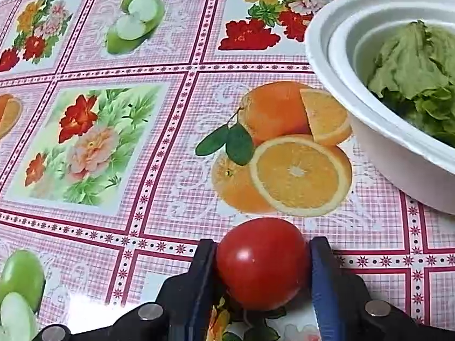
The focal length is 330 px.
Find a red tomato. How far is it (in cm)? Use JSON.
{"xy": [261, 261], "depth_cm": 10.2}
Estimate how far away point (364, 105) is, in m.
0.097
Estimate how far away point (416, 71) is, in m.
0.125
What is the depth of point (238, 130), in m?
0.174
